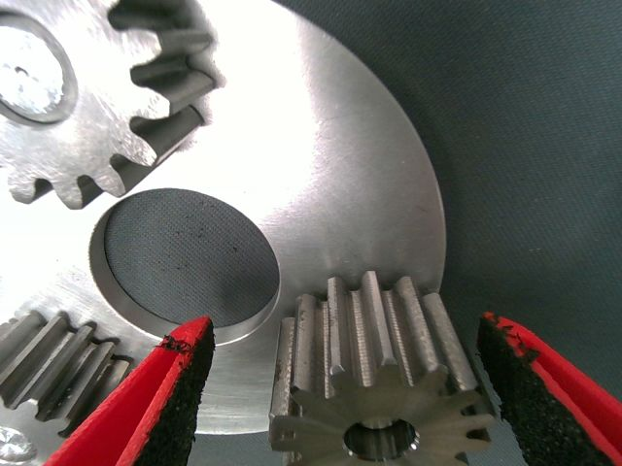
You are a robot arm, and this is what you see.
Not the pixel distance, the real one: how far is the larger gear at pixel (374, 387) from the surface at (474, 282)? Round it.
5 cm.

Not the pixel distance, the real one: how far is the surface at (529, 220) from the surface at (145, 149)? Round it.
9 cm.

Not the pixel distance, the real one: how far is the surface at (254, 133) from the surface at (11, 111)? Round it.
4 cm.

